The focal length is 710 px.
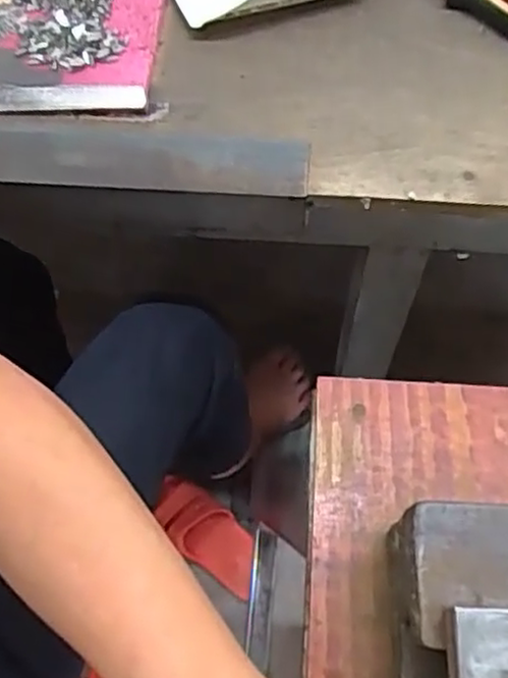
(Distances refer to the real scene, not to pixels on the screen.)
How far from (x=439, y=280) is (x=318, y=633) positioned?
850mm

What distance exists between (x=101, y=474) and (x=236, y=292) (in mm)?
882

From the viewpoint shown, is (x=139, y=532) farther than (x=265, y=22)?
No

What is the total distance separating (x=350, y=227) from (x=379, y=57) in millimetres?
145

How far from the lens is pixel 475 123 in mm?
505

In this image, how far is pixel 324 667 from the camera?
0.40m

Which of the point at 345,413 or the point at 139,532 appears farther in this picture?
the point at 345,413

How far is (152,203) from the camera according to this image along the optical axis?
499 millimetres

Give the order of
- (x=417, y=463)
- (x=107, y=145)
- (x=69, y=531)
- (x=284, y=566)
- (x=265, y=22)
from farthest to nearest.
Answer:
(x=284, y=566)
(x=265, y=22)
(x=107, y=145)
(x=417, y=463)
(x=69, y=531)

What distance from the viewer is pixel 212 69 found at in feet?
1.74

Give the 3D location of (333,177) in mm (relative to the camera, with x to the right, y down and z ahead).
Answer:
(56, -114, 490)

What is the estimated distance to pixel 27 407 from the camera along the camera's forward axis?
32.8 cm

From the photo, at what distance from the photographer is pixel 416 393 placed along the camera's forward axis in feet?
1.51

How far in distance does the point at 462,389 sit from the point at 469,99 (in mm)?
219

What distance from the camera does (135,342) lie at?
1.965ft

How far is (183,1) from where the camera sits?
1.933 feet

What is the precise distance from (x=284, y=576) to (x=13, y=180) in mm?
739

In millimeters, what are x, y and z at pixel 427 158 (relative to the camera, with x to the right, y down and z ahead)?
(124, -129, 493)

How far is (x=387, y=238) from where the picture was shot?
53.0 centimetres

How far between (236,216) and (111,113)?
123 mm

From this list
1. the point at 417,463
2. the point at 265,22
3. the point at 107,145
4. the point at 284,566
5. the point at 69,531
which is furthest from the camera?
the point at 284,566

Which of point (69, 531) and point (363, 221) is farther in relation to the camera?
point (363, 221)

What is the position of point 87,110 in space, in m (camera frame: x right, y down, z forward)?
(-0.124, -0.170, 0.514)
